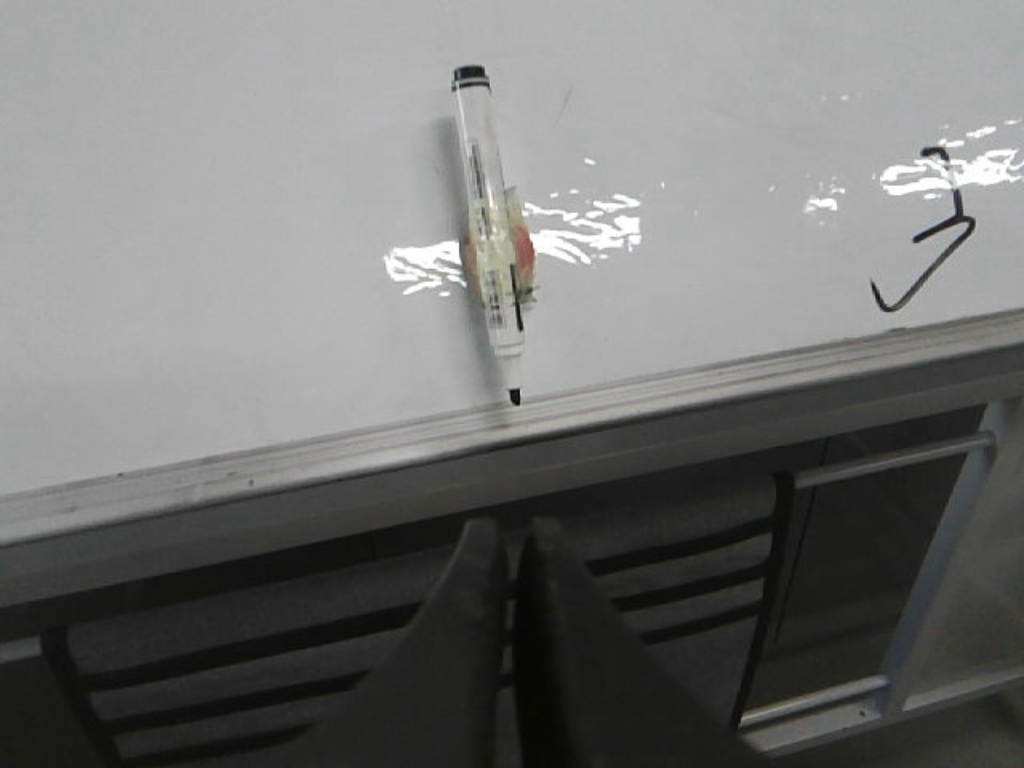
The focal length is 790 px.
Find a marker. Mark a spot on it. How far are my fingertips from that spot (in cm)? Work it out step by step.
Where the fingertips would meet: at (510, 576), depth ≈ 11.6 cm
Marker: at (492, 240), depth ≈ 31.2 cm
Ahead = object depth - fingertip depth = 31.2 - 11.6 = 19.6 cm
Right of the fingertips ≈ -0.8 cm
Down from the fingertips ≈ -7.7 cm
Distance = √(ahead² + right² + down²) = √(19.6² + (-0.8)² + (-7.7)²) = 21.1 cm
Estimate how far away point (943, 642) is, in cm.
61.8
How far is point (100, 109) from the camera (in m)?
0.303
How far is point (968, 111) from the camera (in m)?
0.377
